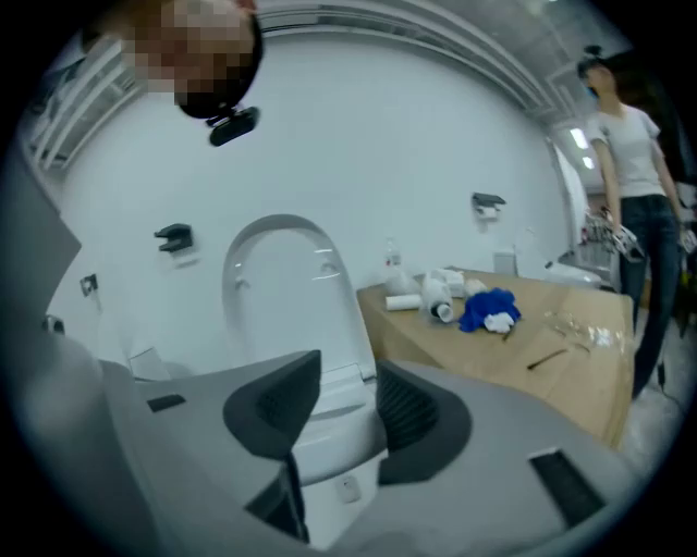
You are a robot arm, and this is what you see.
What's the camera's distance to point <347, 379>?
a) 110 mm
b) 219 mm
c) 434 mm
c
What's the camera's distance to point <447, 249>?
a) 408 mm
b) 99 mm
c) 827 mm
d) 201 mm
c
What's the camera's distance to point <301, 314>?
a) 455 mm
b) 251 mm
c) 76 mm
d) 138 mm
a
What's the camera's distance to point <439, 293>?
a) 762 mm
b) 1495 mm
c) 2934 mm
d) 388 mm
d
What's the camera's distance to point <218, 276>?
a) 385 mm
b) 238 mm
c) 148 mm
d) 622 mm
d
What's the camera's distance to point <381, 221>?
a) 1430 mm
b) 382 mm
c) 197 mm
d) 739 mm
d
